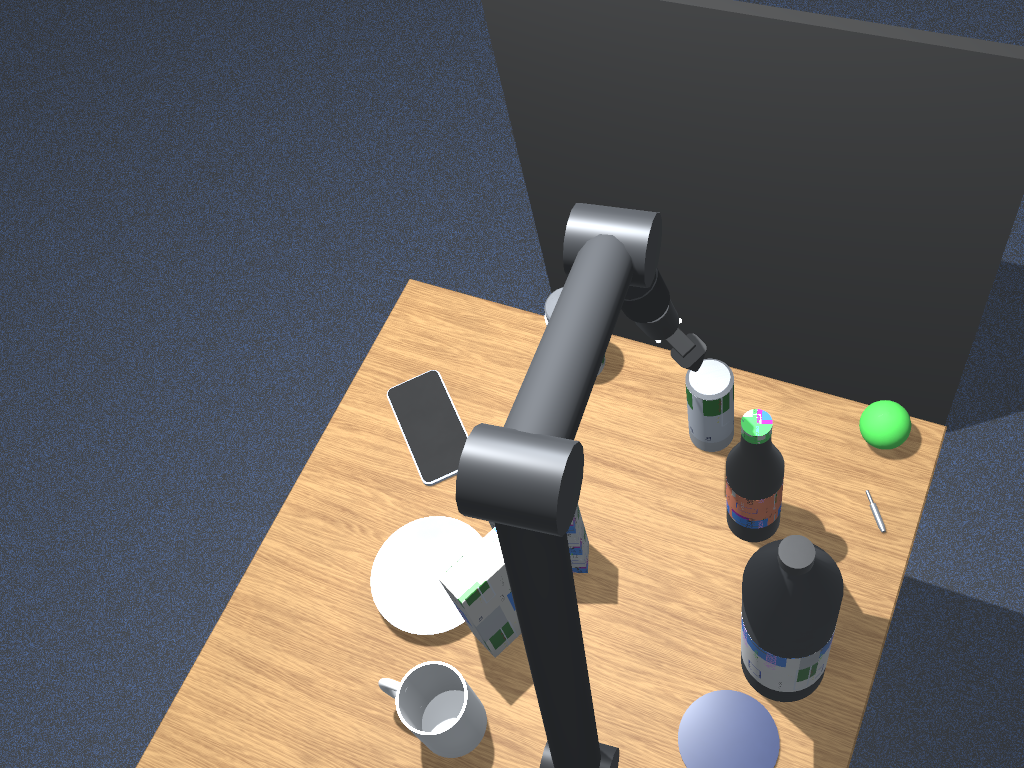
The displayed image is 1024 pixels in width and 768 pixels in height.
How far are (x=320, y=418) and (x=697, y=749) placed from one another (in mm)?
1247

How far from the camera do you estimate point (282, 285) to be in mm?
2408

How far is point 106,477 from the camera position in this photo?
2.233 m

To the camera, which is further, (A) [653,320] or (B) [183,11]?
(B) [183,11]

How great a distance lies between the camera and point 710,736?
1.160 meters

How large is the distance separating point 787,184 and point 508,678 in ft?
2.659

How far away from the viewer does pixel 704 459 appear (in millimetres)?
1325

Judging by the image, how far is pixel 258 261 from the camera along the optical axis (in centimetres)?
245.4

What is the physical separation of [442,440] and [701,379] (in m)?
0.346

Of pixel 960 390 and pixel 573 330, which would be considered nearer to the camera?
pixel 573 330

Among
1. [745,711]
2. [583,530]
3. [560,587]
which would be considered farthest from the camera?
[583,530]

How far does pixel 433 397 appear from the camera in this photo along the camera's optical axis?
142.4 cm

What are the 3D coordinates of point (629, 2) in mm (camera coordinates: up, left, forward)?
(487, -150, 1420)

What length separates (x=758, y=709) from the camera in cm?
116.5

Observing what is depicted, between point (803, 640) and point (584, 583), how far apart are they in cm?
33.2

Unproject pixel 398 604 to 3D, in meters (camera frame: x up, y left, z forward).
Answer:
(-0.255, 0.131, 1.287)

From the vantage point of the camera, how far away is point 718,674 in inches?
47.03
